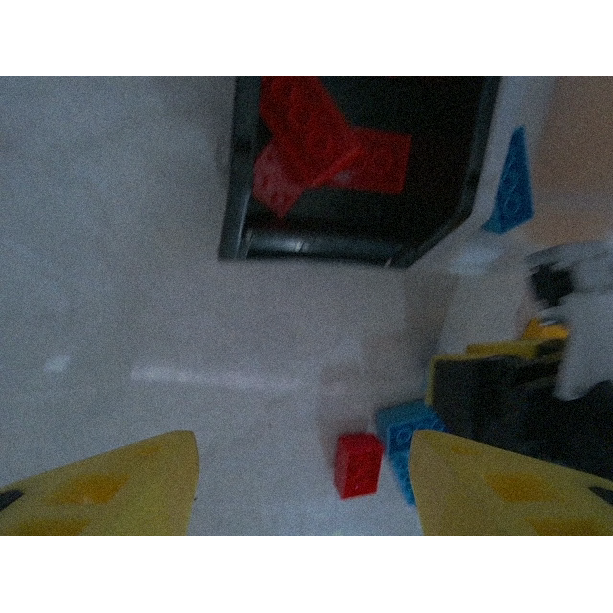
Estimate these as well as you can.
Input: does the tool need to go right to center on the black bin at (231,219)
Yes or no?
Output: no
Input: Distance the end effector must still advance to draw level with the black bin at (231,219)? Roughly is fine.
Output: 4 inches
